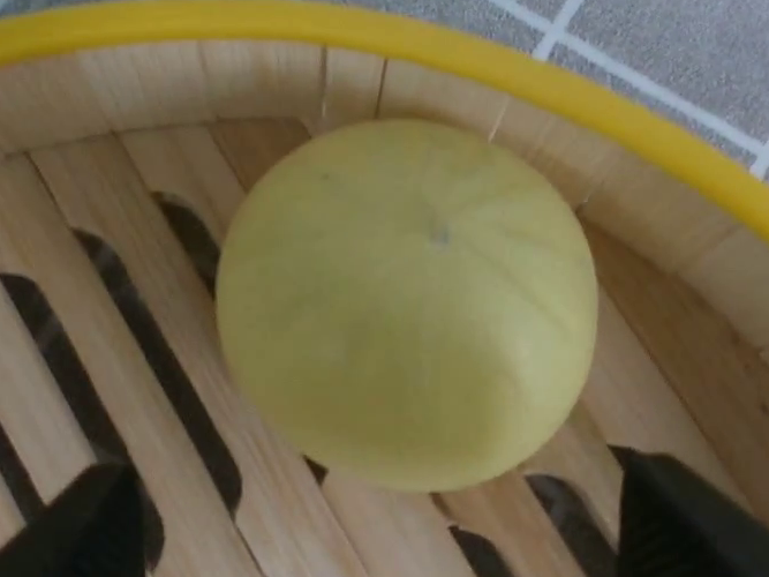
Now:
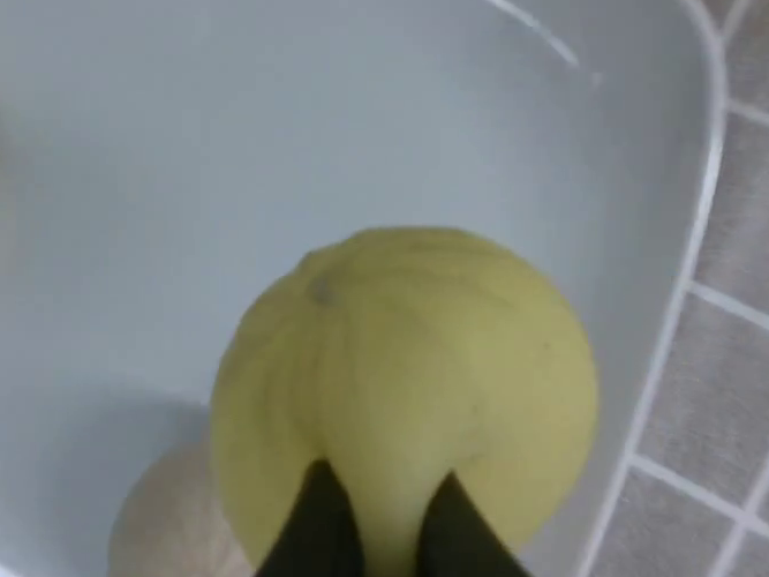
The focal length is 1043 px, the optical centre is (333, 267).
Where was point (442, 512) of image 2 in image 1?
on the gripper
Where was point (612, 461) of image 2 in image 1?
out of view
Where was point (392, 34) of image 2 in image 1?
out of view
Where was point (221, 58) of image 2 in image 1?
out of view
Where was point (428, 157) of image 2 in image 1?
out of view
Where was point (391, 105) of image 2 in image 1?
out of view
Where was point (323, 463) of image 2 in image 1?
on the gripper
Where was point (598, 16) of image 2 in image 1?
out of view
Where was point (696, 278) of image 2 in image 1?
out of view
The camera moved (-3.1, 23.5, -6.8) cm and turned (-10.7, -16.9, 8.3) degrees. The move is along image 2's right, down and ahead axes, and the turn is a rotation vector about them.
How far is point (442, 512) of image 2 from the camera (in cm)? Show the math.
Match in image 1: it moves with the camera, so can't triangulate
Estimated depth ≈ 10.0 cm
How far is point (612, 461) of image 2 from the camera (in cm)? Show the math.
Match in image 1: out of view, so can't triangulate
Estimated depth ≈ 22.9 cm
